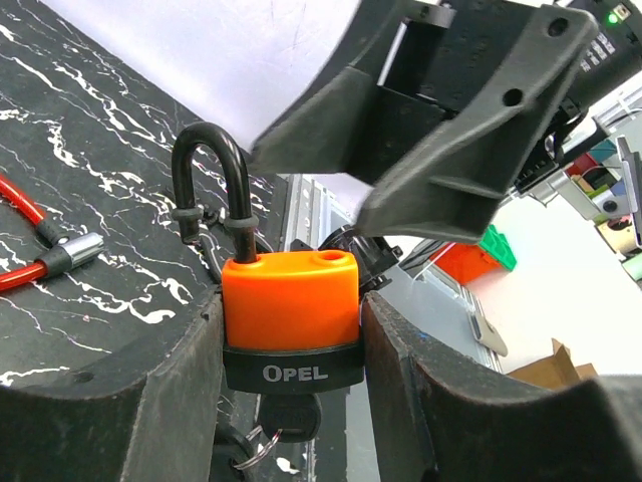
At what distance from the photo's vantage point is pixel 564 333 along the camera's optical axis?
2424mm

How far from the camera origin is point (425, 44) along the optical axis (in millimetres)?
212

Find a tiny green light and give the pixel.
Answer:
(614,17)

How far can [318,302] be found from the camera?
12.7 cm

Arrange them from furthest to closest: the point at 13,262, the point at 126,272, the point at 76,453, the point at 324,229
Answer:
1. the point at 324,229
2. the point at 126,272
3. the point at 13,262
4. the point at 76,453

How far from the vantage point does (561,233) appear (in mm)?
2783

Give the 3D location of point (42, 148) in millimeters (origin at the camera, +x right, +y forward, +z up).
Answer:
(-294, 442, 98)

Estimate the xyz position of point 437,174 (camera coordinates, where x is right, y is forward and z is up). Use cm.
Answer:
(4.5, 17.1, 2.6)

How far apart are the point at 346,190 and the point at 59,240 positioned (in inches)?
21.44

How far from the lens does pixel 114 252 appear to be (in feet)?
1.416

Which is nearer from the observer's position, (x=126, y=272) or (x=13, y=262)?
(x=13, y=262)

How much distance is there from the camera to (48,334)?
34.2cm

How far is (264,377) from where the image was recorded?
0.423 ft

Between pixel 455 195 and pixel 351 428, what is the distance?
1.348 feet

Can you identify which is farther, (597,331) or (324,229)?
(597,331)

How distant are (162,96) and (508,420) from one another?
0.697 metres

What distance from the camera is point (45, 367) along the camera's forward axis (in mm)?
326

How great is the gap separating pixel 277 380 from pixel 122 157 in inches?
18.63
